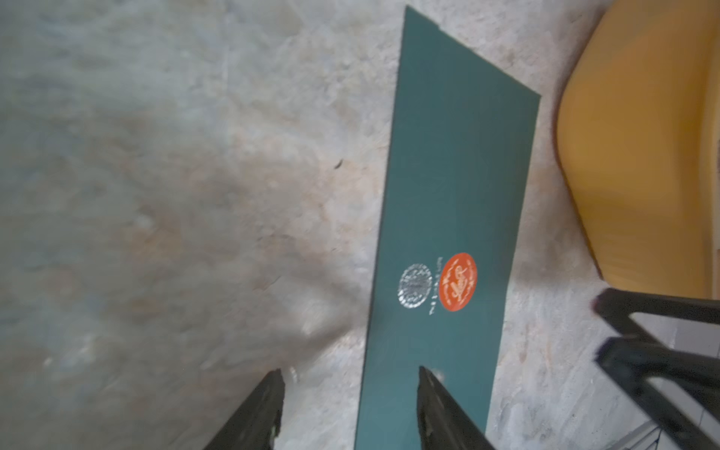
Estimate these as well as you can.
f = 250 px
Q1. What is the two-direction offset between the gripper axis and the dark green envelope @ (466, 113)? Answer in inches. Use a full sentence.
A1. In the tool frame, pointing the fingers straight at the dark green envelope @ (466, 113) calls for a shift of 2.2 inches to the right and 3.2 inches up.

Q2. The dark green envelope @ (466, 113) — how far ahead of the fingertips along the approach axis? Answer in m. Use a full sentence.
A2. The gripper's remaining advance to be level with the dark green envelope @ (466, 113) is 0.074 metres.

